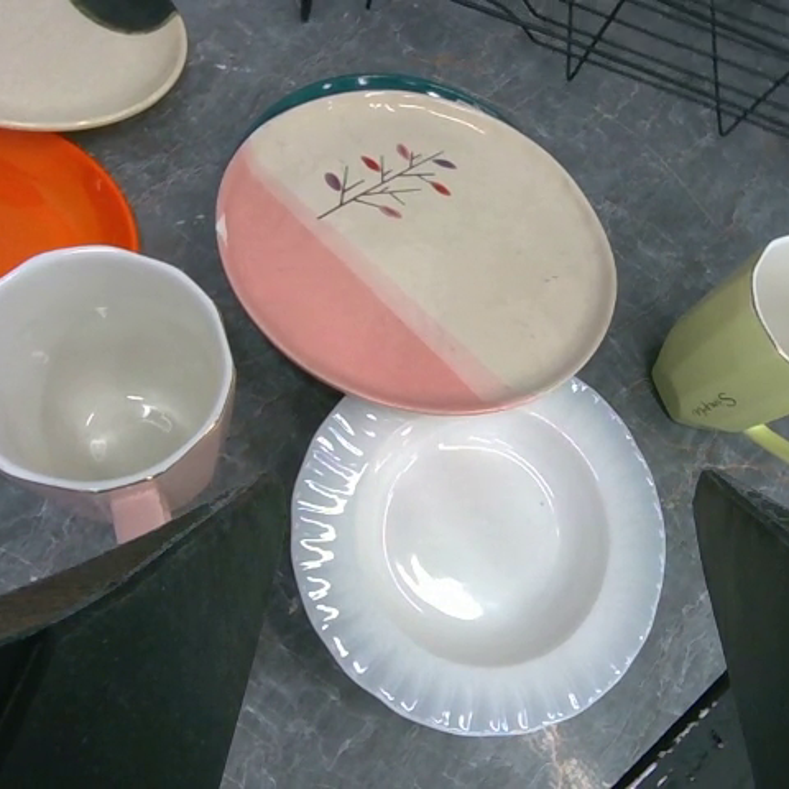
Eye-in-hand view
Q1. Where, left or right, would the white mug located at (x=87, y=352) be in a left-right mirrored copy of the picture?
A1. Right.

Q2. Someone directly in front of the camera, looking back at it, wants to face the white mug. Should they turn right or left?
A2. Right.

